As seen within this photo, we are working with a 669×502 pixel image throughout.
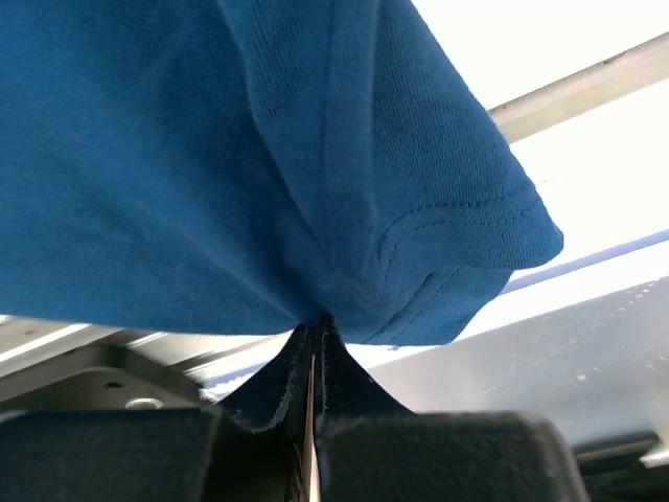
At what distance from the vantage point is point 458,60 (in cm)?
8.4

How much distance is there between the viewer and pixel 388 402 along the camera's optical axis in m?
0.079

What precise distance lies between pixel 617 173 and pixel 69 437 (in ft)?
0.429

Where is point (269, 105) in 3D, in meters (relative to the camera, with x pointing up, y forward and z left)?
(0.031, 0.085, 0.015)

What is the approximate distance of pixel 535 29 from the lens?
8.1cm

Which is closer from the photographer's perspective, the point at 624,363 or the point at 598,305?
the point at 598,305

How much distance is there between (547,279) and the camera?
14.8 centimetres

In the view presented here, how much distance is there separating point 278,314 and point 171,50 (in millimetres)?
87

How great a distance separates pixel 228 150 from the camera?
9.6cm

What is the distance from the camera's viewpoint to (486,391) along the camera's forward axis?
23.2 centimetres

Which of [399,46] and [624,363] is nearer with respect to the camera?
[399,46]

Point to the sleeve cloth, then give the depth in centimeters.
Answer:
[439,251], 11.7 centimeters

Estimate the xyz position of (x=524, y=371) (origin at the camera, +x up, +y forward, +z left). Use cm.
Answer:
(-6.3, 21.6, -9.8)

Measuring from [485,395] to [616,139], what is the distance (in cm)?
17.7

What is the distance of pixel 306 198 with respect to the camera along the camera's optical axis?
0.342ft

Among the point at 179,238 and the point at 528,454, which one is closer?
the point at 528,454

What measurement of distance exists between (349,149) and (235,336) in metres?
0.092

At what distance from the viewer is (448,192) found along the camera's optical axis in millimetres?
103
